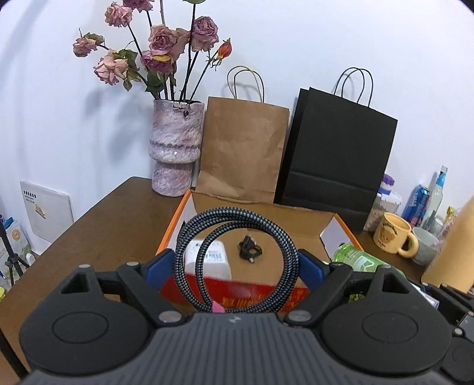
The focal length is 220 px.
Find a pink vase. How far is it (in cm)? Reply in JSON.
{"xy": [177, 134], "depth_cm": 46.5}
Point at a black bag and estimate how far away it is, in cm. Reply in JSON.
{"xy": [339, 141], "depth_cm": 45.5}
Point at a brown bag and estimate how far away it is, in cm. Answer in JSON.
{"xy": [244, 133], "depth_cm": 51.5}
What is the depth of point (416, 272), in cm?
39.8
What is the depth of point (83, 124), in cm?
59.0
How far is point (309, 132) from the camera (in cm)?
45.6
